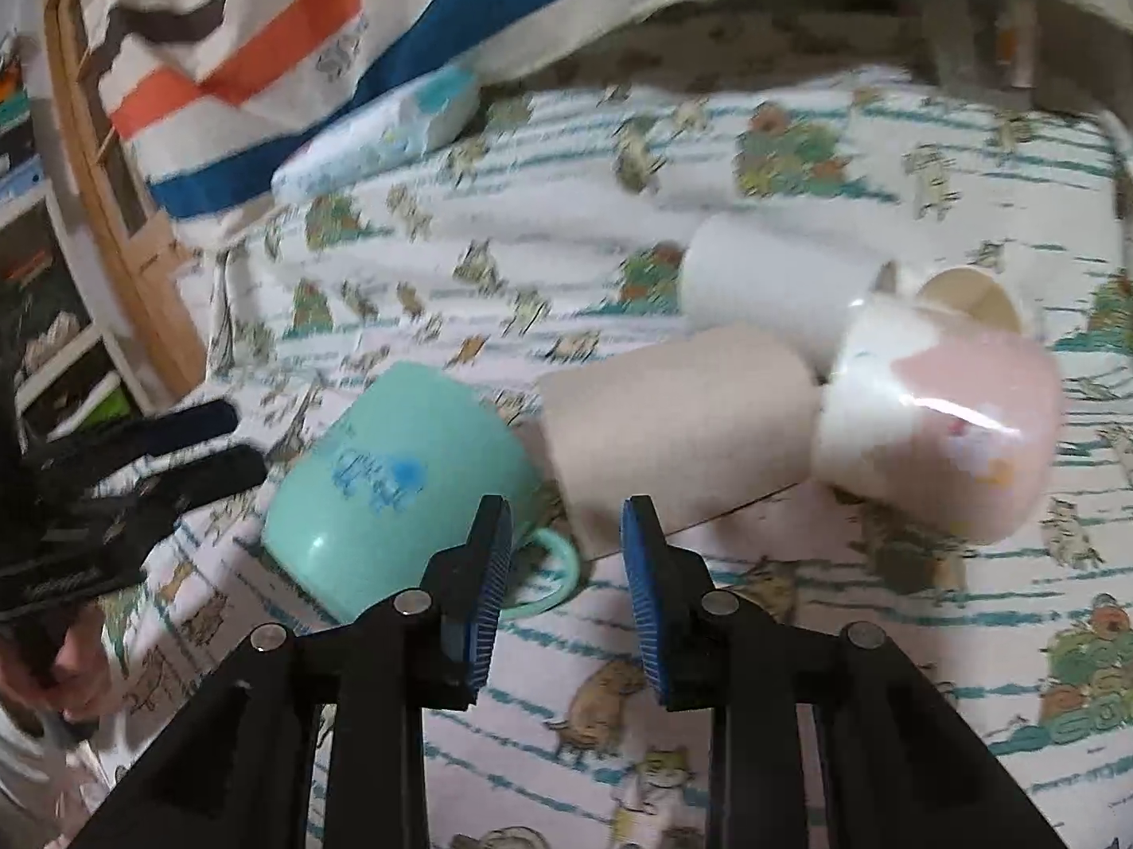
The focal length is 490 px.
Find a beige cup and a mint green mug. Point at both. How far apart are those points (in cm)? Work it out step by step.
Beige cup: pixel (702, 423), depth ≈ 17.0 cm
Mint green mug: pixel (406, 430), depth ≈ 15.8 cm
Offset across the image ≈ 10.2 cm
Depth offset = 17.0 - 15.8 = 1.2 cm
Straight-line distance = √(offset across the image² + depth offset²) = √(10.2² + 1.2²) = 10.3 cm
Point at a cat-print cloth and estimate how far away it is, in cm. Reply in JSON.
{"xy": [526, 250], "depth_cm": 37.2}
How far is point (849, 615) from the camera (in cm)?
14.4
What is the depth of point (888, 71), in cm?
25.8
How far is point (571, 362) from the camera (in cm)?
33.5
